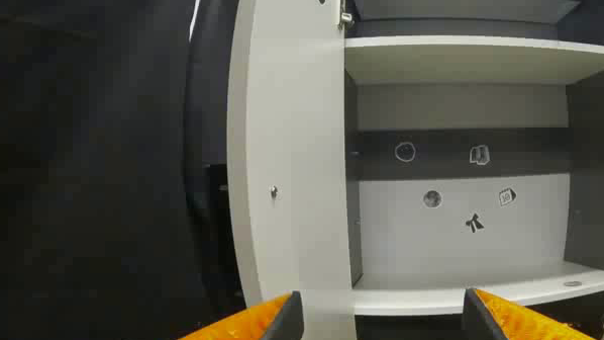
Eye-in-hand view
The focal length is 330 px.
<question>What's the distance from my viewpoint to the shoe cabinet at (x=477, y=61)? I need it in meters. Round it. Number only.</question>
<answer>0.45</answer>
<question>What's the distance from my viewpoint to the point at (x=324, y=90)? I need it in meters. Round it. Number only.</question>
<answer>0.34</answer>
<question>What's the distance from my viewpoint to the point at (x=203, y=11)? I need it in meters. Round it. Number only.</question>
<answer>1.00</answer>
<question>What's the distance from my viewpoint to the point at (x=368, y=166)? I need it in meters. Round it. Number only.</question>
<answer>0.65</answer>
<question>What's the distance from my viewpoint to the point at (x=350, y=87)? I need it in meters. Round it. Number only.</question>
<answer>0.58</answer>
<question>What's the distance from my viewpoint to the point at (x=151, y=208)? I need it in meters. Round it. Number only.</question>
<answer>0.86</answer>
